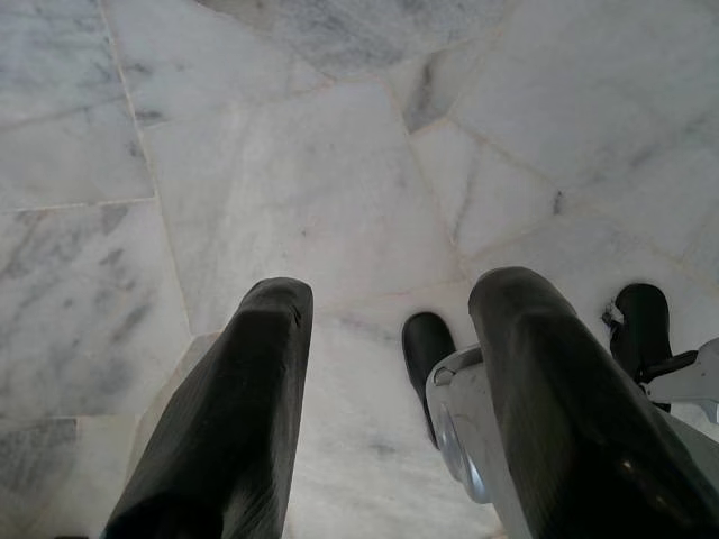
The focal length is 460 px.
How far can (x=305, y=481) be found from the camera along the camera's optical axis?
0.646 m

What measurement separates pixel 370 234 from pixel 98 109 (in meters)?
0.447

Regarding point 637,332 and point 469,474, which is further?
point 637,332

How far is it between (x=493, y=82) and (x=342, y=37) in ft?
0.742

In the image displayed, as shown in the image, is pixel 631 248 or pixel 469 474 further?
pixel 631 248

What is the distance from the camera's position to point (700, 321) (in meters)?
0.621

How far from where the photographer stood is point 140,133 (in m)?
0.673

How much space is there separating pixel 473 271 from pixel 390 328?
0.142 m

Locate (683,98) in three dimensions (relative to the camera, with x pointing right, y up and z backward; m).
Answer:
(0.446, 0.235, -0.627)

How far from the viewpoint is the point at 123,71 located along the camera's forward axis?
67.5 cm

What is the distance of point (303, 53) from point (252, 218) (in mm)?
250

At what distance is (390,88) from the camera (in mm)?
651

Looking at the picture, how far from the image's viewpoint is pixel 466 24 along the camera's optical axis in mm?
645

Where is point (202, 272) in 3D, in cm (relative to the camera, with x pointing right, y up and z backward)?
(-23.1, -0.6, -66.4)

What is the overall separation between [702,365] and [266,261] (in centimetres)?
53.7

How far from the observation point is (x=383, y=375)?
64.3cm

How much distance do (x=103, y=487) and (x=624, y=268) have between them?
0.811 meters

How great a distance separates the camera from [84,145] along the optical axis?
67.8 centimetres

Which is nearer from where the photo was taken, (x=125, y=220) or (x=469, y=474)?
(x=469, y=474)

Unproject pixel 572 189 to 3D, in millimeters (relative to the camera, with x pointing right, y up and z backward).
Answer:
(294, 110, -634)

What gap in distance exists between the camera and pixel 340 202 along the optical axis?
65.4 centimetres
